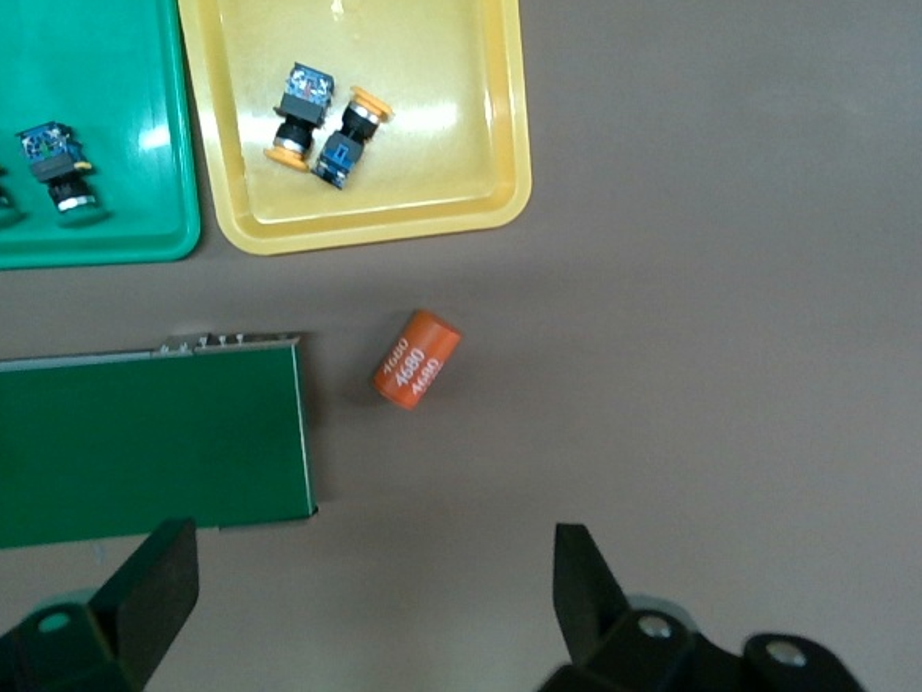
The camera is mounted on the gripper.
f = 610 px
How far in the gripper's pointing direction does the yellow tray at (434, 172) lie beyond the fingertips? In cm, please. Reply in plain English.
39 cm in the pointing direction.
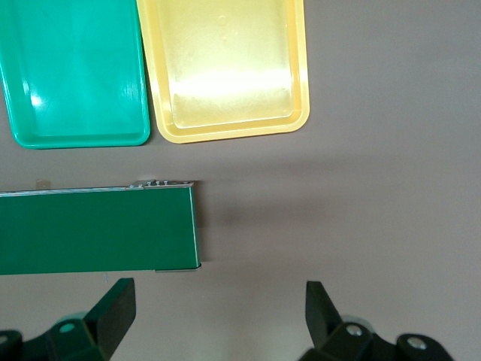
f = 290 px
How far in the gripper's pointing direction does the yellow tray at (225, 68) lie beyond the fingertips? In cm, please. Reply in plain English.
37 cm in the pointing direction.
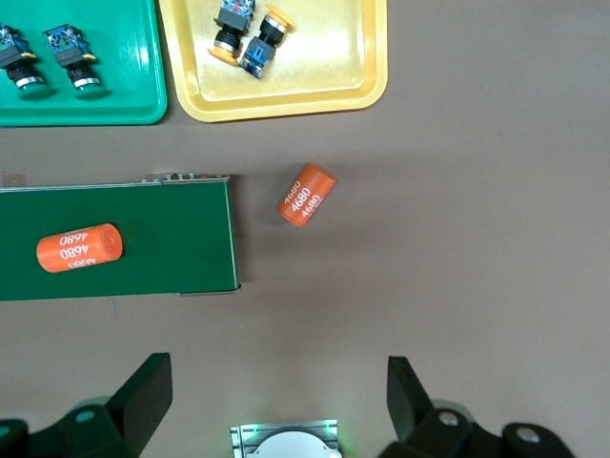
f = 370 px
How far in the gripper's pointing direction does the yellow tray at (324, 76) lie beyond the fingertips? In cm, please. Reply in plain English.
35 cm in the pointing direction.
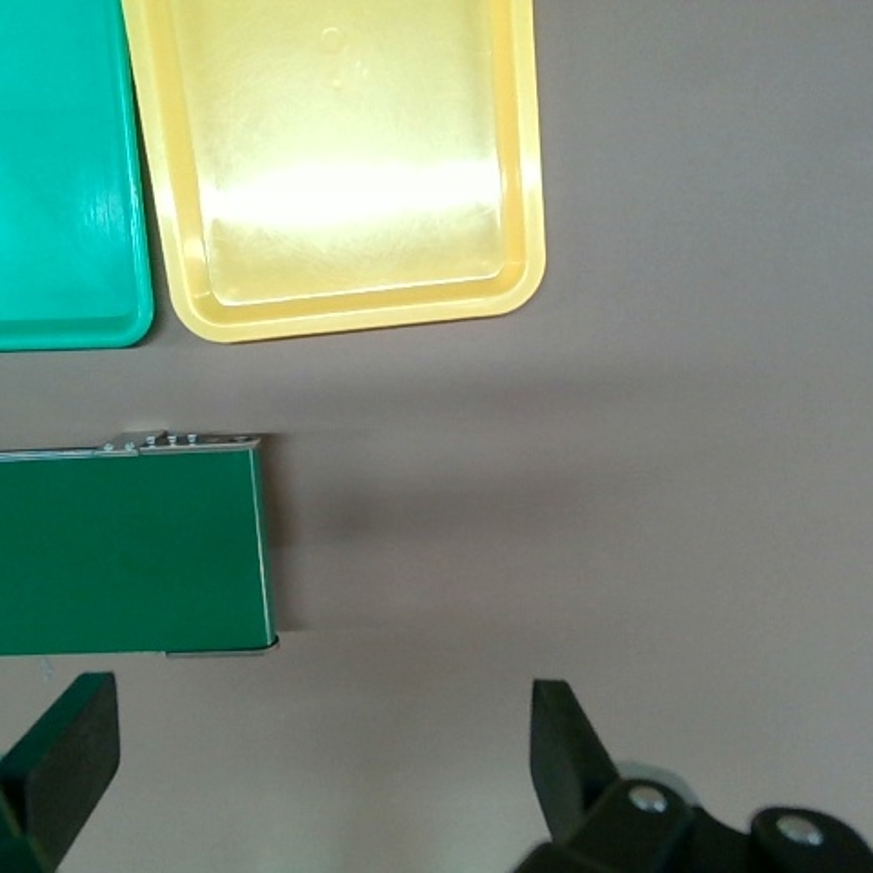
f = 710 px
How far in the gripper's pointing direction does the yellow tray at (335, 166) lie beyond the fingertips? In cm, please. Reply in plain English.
36 cm in the pointing direction.
